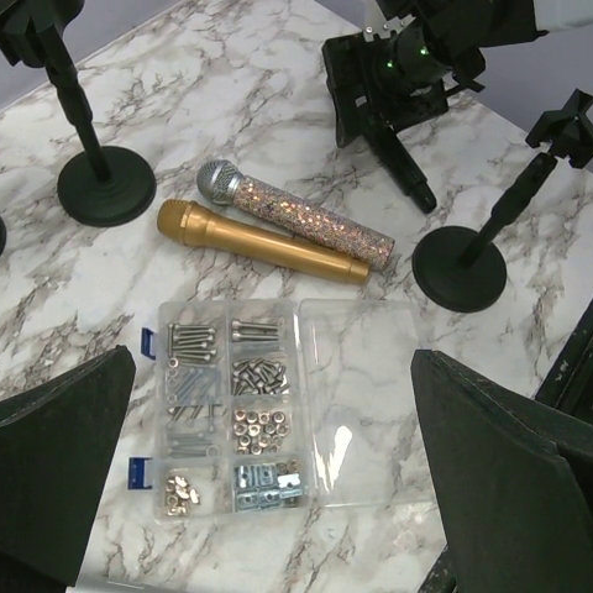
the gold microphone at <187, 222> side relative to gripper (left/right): left
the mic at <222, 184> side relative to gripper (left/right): left
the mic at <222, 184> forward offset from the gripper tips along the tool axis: 36.3 centimetres
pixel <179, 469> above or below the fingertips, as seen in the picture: below
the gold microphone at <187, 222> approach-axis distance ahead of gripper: 30.9 centimetres
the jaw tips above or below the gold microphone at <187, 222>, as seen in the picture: below
